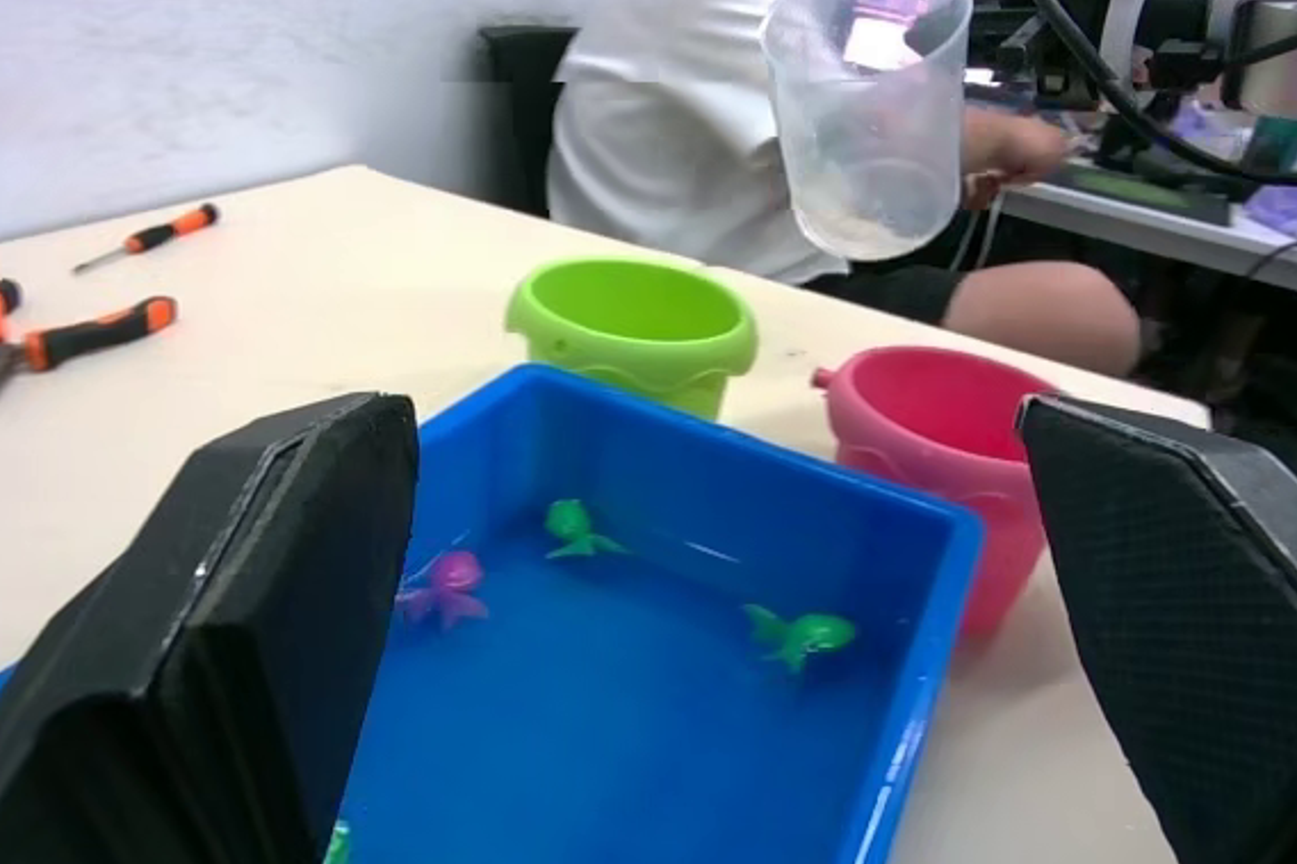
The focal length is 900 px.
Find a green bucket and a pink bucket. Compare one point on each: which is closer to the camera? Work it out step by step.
Green bucket: pixel (605, 299), depth ≈ 44.6 cm
Pink bucket: pixel (960, 418), depth ≈ 40.2 cm
Comparison: 40.2 < 44.6
Closer: pink bucket
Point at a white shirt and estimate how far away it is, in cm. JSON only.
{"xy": [666, 151], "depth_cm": 92.8}
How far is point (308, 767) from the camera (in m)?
0.067
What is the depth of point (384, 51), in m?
0.867
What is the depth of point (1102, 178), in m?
1.210
